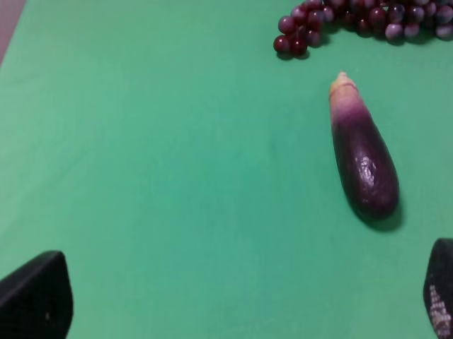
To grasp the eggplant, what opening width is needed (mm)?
Approx. 40 mm
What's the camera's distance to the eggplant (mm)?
Approx. 355 mm
